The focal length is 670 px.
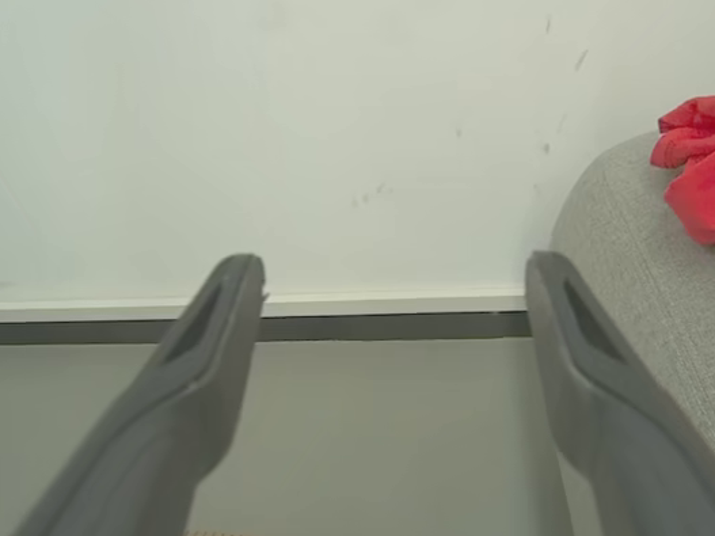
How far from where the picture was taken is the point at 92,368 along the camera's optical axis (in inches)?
34.08

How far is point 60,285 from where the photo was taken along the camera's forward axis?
857 millimetres

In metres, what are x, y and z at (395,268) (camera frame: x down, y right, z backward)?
(-0.001, 0.045, -0.773)

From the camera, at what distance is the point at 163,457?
7.5 centimetres

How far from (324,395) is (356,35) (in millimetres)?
396

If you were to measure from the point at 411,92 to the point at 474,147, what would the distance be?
8.6cm

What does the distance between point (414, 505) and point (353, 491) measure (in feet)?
0.208

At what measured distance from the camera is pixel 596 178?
1.614 ft

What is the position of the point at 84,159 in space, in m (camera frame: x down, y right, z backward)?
(-0.121, -0.300, -0.753)

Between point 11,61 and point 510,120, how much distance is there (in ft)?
1.698

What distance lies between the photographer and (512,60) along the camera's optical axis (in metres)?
0.625

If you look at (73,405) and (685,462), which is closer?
(685,462)

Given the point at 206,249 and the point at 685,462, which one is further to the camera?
the point at 206,249

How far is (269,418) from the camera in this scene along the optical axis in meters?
0.752

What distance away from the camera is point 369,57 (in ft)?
2.117

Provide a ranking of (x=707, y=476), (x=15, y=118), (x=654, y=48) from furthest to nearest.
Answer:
(x=15, y=118) > (x=654, y=48) > (x=707, y=476)

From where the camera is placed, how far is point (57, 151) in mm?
752

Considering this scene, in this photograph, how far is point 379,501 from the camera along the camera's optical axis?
644 millimetres

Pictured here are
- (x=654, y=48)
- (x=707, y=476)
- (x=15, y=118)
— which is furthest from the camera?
(x=15, y=118)

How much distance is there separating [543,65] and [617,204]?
0.237 m

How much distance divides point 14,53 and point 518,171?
1.756ft

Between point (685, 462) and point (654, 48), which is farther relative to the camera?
point (654, 48)

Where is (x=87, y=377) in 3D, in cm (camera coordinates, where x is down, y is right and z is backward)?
(13.5, -33.3, -84.9)
